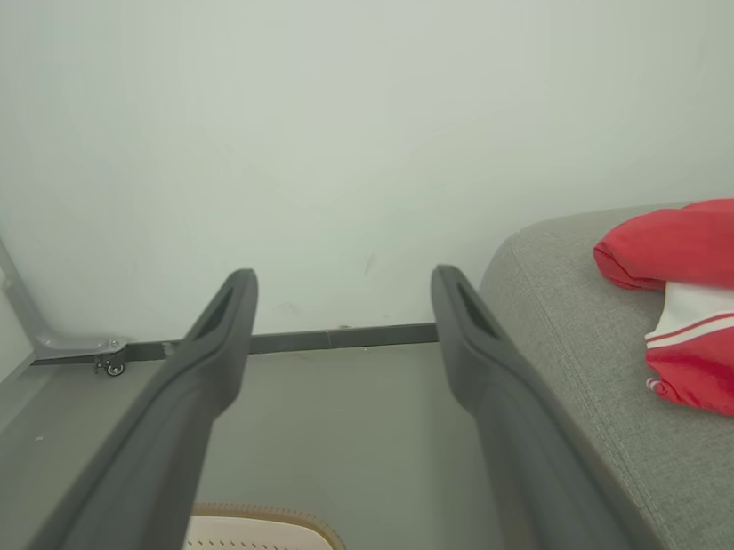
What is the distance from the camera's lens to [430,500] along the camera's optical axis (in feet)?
2.040

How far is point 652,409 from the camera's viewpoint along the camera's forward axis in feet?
0.958

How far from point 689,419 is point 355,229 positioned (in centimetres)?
60.2

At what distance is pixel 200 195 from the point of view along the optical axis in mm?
790

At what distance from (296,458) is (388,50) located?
649 millimetres

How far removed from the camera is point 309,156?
75.3cm

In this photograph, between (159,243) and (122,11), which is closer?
(122,11)

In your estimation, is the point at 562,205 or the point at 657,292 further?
the point at 562,205

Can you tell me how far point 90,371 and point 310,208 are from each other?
2.138 feet

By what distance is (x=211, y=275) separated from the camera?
86.2 cm

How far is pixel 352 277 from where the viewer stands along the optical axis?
33.67 inches

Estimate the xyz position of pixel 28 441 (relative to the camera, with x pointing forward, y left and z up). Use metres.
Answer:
(0.768, 0.656, -0.322)

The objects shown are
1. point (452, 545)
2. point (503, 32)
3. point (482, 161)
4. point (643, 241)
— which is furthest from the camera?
point (482, 161)

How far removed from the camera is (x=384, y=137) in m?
0.732

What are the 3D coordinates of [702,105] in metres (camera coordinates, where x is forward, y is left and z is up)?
(0.687, -0.483, 0.245)

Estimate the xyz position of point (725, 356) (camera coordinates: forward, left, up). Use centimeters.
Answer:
(26.9, -20.7, -4.8)

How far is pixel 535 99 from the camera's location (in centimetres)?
69.6

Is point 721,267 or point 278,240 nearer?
point 721,267

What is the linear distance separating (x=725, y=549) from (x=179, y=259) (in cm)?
85.5

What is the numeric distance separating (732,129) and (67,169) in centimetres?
109.7

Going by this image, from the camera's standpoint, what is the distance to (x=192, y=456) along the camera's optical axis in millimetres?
72

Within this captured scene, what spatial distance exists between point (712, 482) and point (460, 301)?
24.4cm

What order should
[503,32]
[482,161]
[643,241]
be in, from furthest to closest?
[482,161] > [503,32] > [643,241]
